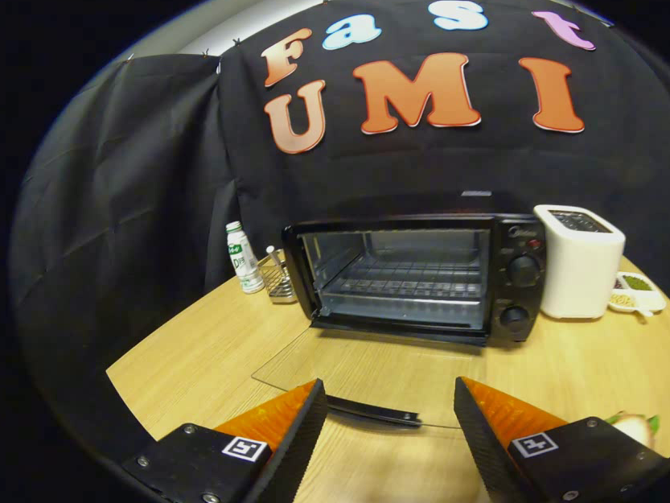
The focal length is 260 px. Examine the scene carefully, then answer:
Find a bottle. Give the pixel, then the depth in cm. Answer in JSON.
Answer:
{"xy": [244, 257], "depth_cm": 57.5}

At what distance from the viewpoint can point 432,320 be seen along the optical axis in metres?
0.314

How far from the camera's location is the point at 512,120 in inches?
19.11

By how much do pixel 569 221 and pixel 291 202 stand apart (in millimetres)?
868

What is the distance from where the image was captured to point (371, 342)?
13.50 inches

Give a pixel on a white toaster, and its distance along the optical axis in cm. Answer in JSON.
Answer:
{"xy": [580, 261], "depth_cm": 23.4}

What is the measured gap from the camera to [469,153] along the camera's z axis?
588 millimetres

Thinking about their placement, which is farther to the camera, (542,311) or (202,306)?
(202,306)

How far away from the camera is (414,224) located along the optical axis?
0.882 ft

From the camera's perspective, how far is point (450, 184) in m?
0.648

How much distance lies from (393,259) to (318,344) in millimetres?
230

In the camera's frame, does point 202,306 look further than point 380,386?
Yes

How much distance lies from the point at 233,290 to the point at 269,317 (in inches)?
8.99

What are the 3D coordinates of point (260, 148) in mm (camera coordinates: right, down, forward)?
(-308, -461, 934)

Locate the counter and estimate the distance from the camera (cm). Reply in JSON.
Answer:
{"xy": [588, 362], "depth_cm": 17.6}

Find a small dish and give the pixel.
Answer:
[638, 291]

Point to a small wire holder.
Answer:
(278, 280)

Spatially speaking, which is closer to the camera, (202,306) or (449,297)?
(449,297)

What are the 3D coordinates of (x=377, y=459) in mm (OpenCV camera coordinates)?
(26, 219, 167)

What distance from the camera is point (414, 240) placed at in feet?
1.594

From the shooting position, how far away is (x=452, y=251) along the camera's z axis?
17.99 inches

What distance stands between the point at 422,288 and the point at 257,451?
0.350 metres

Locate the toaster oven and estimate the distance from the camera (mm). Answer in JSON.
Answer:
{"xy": [419, 278], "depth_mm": 405}
